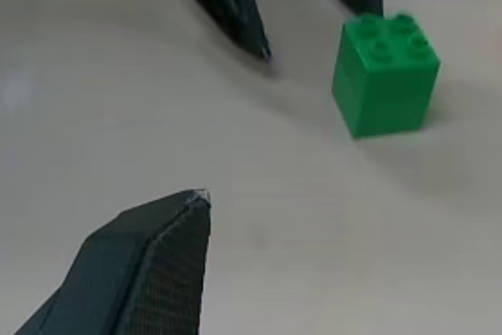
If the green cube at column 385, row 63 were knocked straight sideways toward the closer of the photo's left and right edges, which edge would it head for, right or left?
Right

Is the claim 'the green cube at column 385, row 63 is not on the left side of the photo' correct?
Yes

